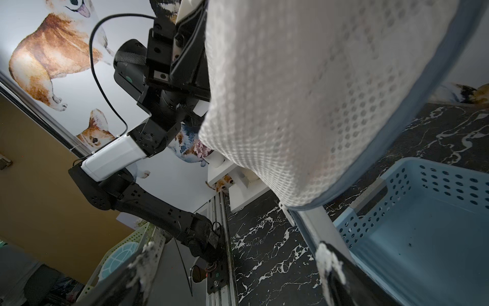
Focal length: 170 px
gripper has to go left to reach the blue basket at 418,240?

no

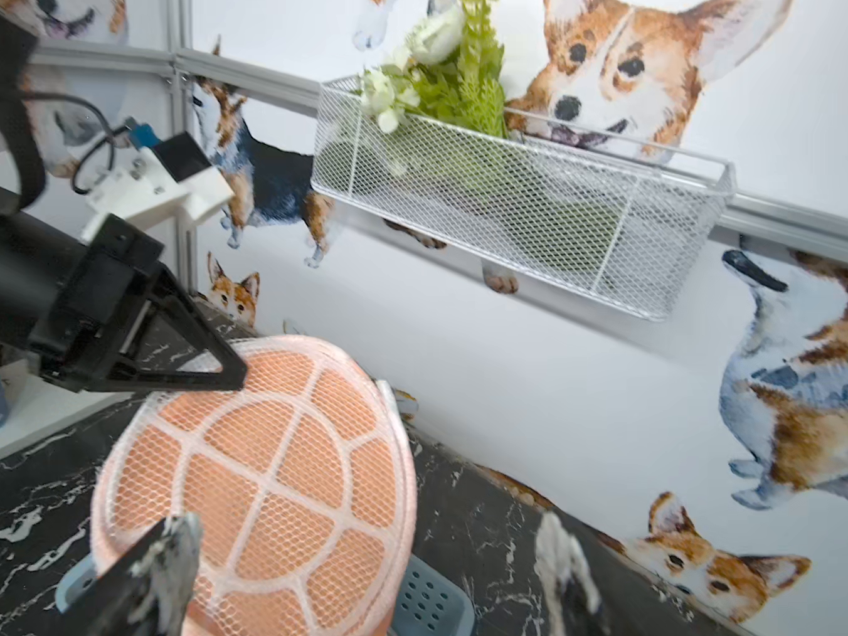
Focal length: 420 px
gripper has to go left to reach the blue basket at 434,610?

no

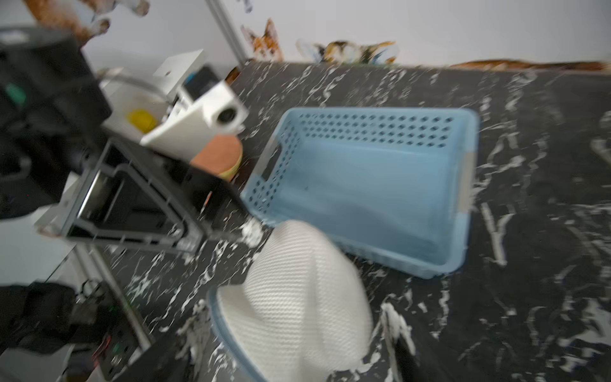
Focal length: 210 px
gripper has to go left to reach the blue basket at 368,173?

no

